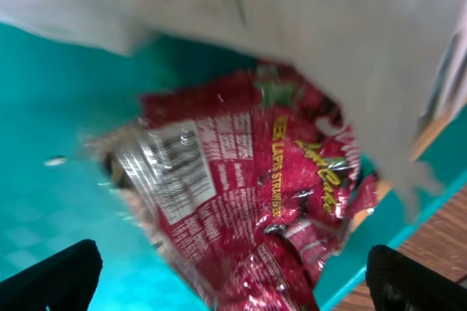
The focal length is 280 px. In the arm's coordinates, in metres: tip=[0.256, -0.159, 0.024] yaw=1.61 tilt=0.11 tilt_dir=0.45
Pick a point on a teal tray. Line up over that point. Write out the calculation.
Teal tray: at (47, 92)
Where the gripper would land: (230, 230)
Offset right in the image ≈ -0.059 m
Offset up in the image ≈ 0.048 m
Image right, in the arm's axes = (cos(yaw), sin(yaw)) = (cos(1.61), sin(1.61)) = (-0.039, 0.999)
Image up, in the arm's axes = (-sin(yaw), cos(yaw)) = (-0.999, -0.039)
Move = offset right · image right + offset up · image up = -0.059 · (-0.039, 0.999) + 0.048 · (-0.999, -0.039) = (-0.046, -0.061) m
New position = tip + move = (0.256, -0.159) + (-0.046, -0.061) = (0.210, -0.220) m
Distance to move = √((-0.046)² + (-0.061)²) = 0.076 m
Lined up already (within 0.02 m)? 0.076 ≥ 0.02, so no
